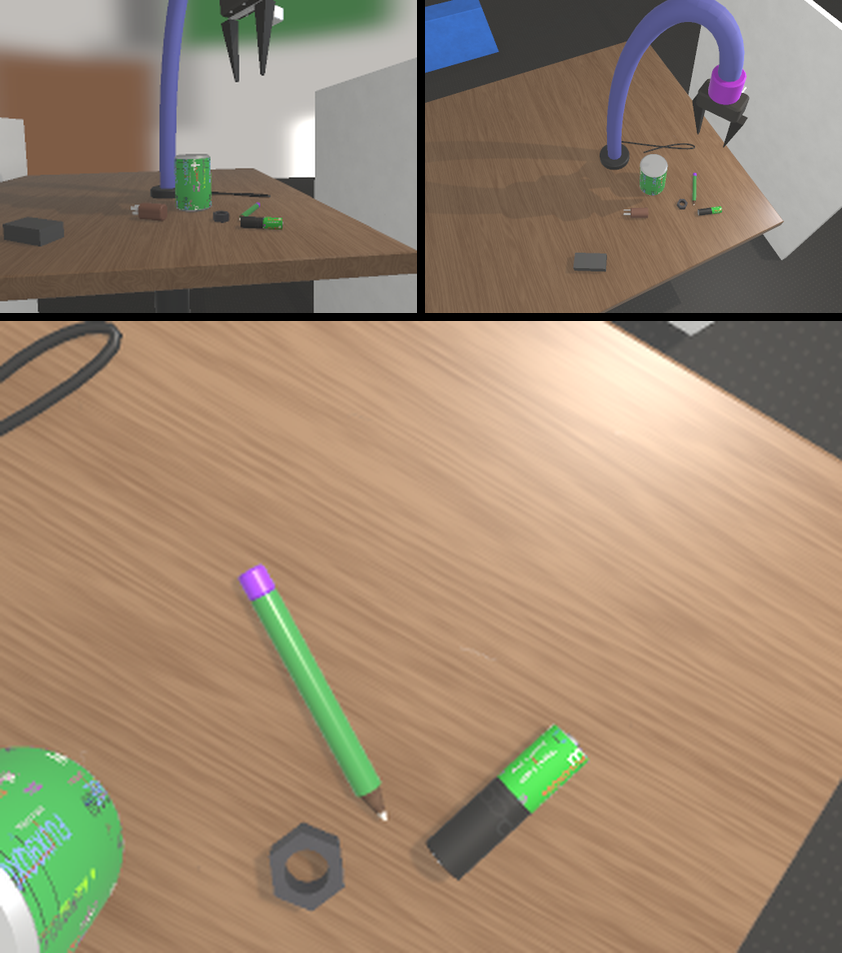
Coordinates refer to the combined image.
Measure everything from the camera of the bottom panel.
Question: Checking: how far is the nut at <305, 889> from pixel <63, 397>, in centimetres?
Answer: About 20.0 cm apart.

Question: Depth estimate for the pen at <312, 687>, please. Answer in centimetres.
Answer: Maybe 34.2 cm.

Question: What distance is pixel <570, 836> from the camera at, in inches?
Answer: Around 14.5 in.

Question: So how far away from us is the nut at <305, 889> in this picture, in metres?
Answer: It's about 0.350 m away.

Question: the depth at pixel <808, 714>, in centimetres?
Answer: Pixel <808, 714> sits about 37.2 cm away.

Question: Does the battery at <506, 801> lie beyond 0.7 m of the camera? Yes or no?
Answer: No

